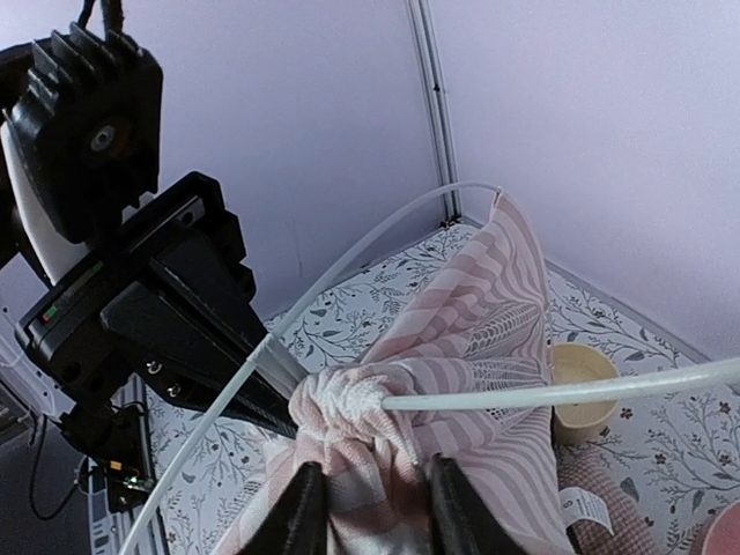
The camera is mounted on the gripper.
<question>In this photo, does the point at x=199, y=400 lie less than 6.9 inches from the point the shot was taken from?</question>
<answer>yes</answer>
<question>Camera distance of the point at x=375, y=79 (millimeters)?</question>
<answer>Depth: 657 millimeters.</answer>
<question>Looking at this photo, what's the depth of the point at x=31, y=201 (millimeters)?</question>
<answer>Approximately 86 millimeters.</answer>
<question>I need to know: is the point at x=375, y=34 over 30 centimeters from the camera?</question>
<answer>yes</answer>
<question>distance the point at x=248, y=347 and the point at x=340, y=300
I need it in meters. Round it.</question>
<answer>approx 0.58 meters</answer>
